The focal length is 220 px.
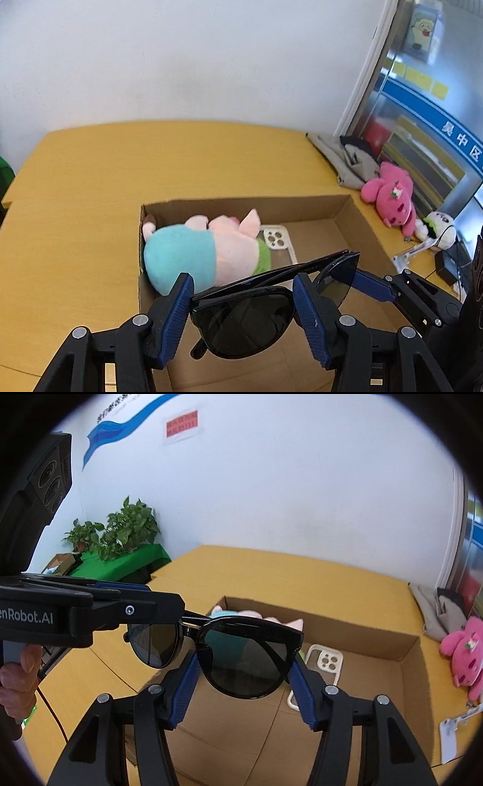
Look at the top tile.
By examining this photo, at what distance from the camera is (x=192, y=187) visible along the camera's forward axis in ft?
1.664

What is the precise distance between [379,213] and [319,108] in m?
0.559

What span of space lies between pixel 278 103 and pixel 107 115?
67.6 cm

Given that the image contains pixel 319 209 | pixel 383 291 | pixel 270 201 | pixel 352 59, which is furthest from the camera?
pixel 352 59

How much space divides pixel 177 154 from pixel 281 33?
0.588m

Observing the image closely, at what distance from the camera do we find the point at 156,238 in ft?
0.855

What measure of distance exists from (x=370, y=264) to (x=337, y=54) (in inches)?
33.12

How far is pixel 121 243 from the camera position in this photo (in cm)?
34.8

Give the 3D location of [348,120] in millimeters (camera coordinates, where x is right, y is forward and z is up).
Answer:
(556, 999, 406)

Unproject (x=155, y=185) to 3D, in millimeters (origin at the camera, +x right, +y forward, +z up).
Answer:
(-200, 485, 29)

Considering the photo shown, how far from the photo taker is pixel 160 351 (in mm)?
57

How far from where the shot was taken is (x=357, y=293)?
0.372m

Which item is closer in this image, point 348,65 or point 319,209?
point 319,209

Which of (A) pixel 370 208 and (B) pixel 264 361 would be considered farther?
(A) pixel 370 208

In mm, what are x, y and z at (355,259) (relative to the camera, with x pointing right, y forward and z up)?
(88, 146, -47)

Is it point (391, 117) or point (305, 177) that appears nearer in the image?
point (305, 177)

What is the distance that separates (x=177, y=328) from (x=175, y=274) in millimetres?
175

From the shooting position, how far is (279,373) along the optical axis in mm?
237

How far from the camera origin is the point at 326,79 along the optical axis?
81.2 cm

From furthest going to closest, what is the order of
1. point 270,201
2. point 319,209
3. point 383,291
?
point 319,209, point 270,201, point 383,291

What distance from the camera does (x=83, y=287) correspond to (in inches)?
10.42

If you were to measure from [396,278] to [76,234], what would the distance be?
0.487 m

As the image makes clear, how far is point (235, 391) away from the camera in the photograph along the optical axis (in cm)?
20.6
